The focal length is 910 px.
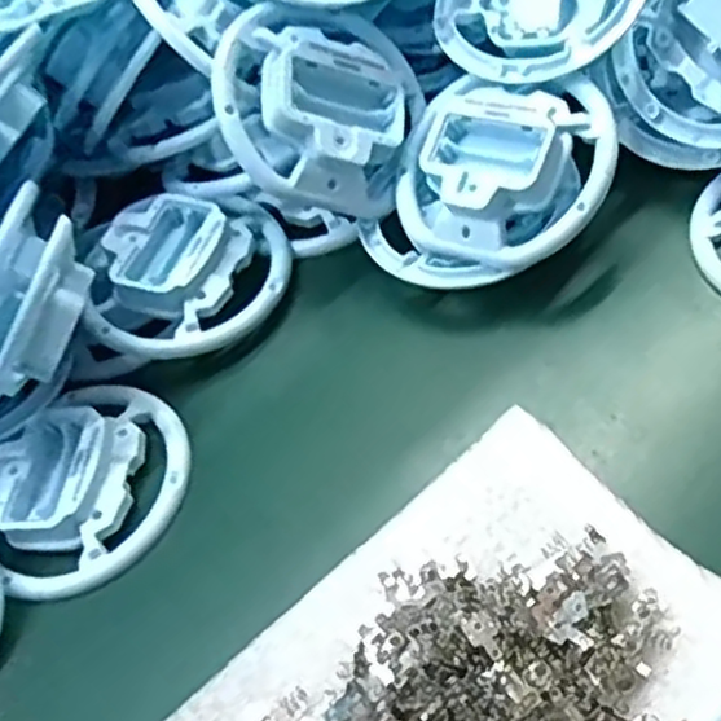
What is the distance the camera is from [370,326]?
0.451 meters

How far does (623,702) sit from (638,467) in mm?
97

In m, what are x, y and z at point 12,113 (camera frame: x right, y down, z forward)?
(-0.147, -0.105, 0.432)

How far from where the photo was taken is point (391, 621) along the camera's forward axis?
0.332m

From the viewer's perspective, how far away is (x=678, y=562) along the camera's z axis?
317mm

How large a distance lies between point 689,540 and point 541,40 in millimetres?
242

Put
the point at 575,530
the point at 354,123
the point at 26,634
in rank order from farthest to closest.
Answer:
the point at 354,123, the point at 26,634, the point at 575,530

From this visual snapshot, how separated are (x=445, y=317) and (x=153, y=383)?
14.5 centimetres

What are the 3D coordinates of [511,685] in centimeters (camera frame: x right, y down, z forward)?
(5.0, 10.8, 29.3)

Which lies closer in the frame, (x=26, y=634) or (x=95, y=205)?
(x=26, y=634)

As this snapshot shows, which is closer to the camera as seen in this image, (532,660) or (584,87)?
(532,660)

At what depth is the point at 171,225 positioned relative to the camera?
1.565 feet

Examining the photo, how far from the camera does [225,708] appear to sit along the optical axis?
336mm

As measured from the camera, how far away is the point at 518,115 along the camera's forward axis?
409mm

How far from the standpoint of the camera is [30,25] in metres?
0.443

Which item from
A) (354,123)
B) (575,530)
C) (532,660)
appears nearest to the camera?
(532,660)

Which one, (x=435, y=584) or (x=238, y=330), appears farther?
(x=238, y=330)

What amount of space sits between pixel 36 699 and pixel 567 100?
0.341 m

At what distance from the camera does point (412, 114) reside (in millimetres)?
467

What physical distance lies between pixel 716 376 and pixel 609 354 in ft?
0.154

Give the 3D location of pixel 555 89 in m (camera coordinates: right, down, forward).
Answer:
(0.091, -0.124, 0.424)

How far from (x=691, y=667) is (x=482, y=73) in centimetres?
28.0

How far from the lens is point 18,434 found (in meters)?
0.436
